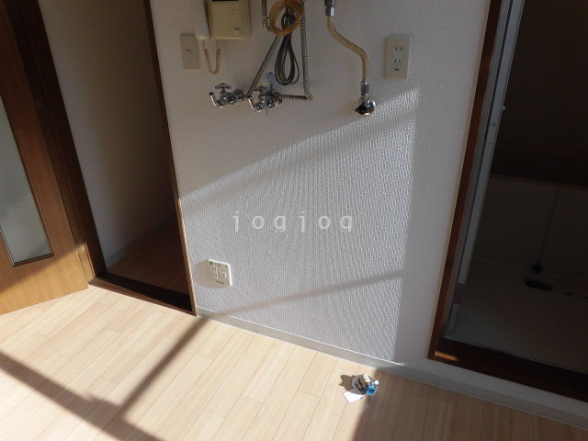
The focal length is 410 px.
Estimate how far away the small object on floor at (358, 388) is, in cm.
161.9
